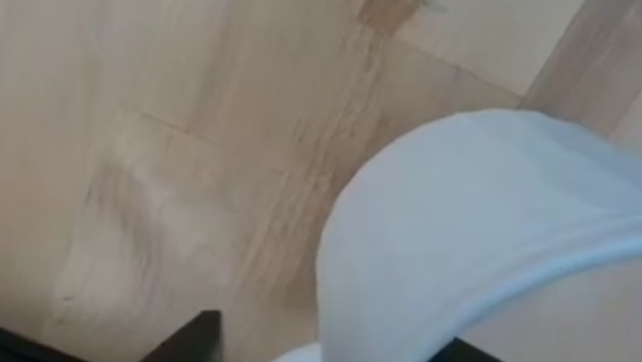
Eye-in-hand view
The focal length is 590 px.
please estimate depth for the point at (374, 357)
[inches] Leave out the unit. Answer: 3
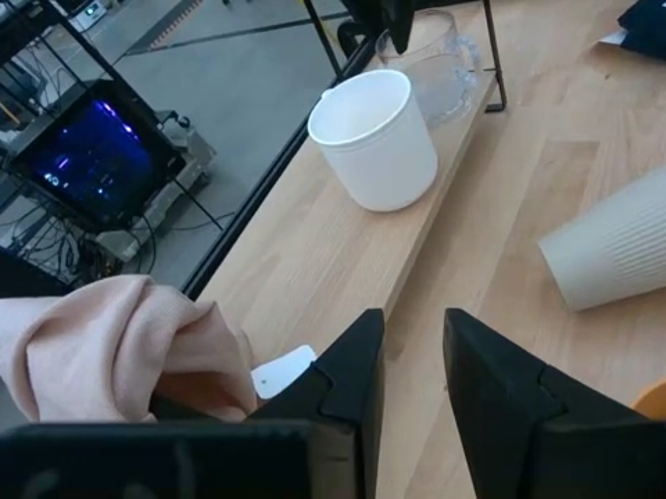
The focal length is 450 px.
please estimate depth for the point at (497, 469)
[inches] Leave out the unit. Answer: 3
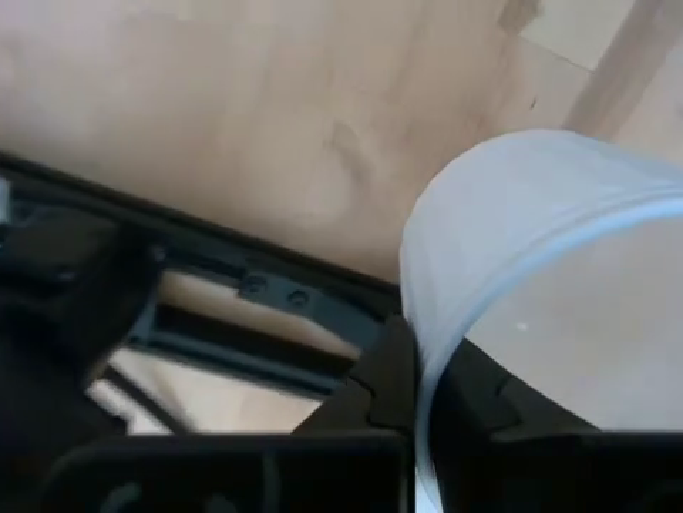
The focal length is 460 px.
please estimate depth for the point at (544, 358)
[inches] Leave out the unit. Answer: 5
